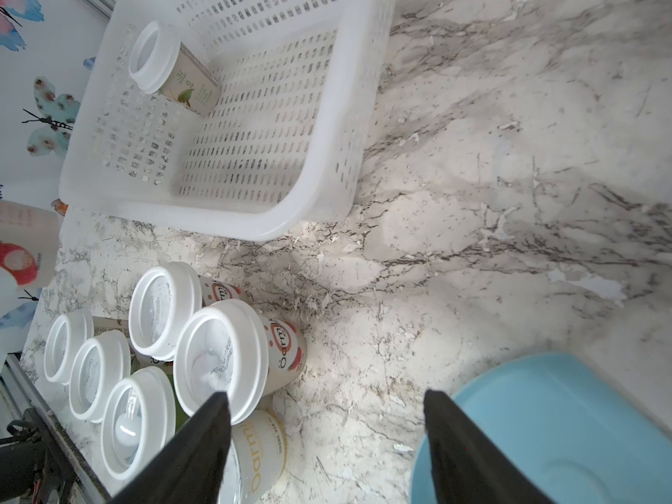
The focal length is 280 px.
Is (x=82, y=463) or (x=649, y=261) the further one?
(x=82, y=463)

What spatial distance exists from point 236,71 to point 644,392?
43.2cm

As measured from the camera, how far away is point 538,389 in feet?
0.510

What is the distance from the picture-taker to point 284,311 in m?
0.248

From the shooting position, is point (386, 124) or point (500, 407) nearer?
point (500, 407)

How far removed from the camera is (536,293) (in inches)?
6.63

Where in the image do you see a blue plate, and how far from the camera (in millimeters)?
(568,436), 148 millimeters

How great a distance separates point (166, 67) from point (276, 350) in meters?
0.292

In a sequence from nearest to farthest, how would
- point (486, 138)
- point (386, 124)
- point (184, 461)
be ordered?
1. point (184, 461)
2. point (486, 138)
3. point (386, 124)

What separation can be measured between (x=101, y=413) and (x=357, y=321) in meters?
0.227

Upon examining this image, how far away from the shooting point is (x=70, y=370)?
26.3 cm

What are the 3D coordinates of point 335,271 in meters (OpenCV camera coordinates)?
(-0.001, 0.015, 0.231)

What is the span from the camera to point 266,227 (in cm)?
13.2

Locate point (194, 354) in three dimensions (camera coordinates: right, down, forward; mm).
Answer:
(-98, 66, 189)

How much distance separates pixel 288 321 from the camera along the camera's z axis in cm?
23.6

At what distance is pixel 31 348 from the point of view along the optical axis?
508 mm

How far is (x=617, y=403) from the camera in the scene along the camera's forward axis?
0.466 feet

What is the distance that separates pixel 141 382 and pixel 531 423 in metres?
0.250
